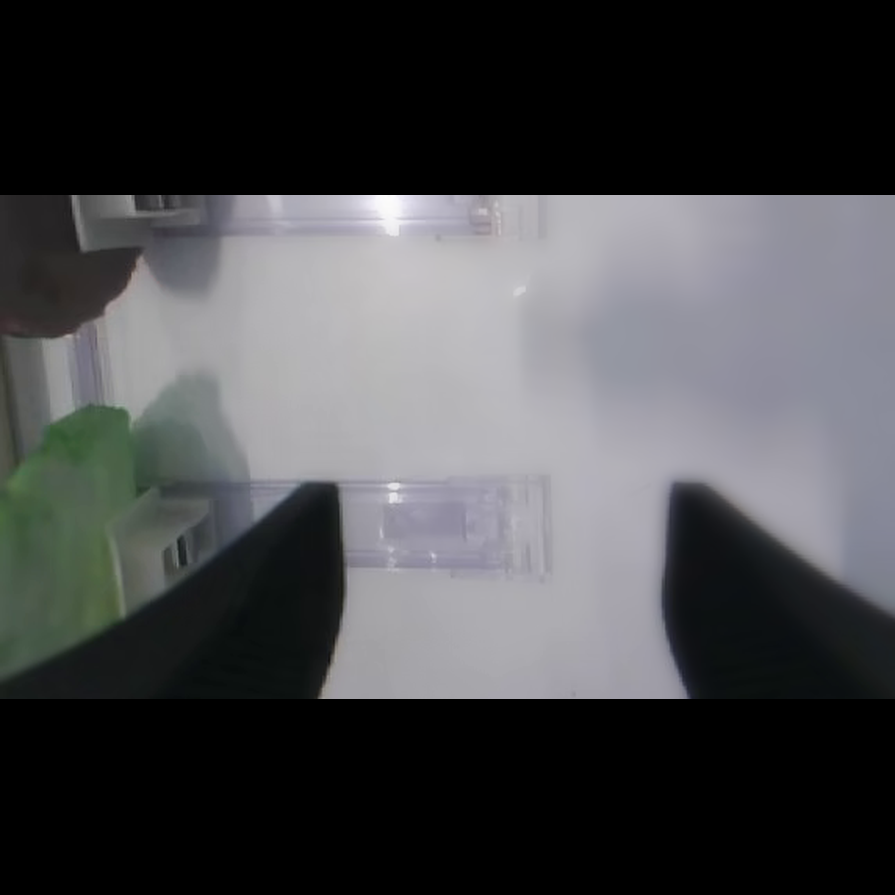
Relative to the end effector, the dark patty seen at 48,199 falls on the left.
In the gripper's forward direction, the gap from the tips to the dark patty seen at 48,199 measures 12 cm.
